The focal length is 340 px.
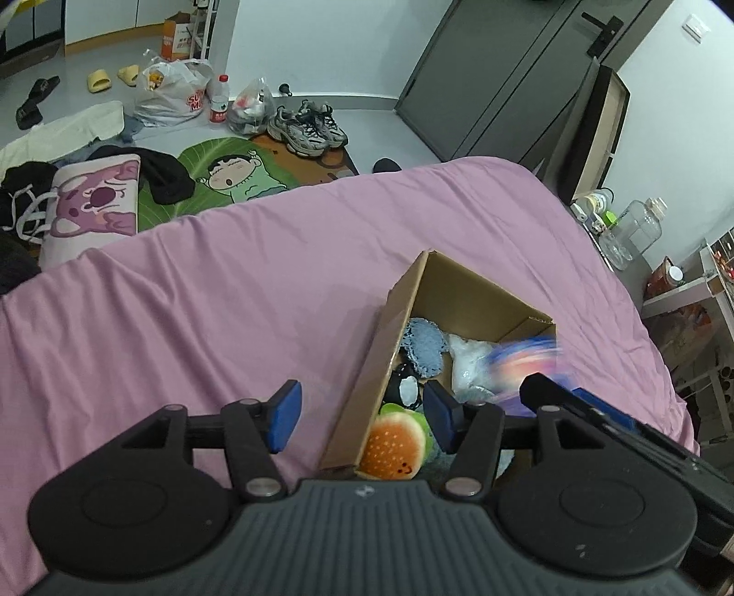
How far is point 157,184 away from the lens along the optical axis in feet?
2.505

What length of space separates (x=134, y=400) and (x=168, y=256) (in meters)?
0.134

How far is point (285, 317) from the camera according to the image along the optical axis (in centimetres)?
29.0

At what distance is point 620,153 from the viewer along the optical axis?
77.9 centimetres

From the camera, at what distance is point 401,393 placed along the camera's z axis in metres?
0.273

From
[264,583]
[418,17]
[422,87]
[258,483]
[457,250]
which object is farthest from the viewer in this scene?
[422,87]

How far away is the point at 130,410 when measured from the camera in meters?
0.210

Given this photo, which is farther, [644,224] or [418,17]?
[418,17]

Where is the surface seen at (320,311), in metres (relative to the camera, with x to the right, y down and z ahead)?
(-0.039, 0.005, 0.307)

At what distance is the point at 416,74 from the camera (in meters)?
1.297

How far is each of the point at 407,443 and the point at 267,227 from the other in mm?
244

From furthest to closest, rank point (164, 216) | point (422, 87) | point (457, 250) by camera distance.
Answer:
1. point (422, 87)
2. point (164, 216)
3. point (457, 250)

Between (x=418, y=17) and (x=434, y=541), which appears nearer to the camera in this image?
(x=434, y=541)

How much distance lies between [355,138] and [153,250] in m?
1.143

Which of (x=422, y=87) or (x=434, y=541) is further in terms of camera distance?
(x=422, y=87)

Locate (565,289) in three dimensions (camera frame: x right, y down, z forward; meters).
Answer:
(0.314, -0.026, 0.466)

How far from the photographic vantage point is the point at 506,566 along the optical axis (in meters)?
0.038

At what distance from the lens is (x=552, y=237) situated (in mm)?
524

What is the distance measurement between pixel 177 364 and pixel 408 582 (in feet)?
0.816

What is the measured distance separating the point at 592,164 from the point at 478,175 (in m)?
0.477

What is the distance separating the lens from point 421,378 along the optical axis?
11.68 inches

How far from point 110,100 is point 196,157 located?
597mm

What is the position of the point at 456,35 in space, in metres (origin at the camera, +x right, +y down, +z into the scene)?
(0.385, -1.123, 1.052)
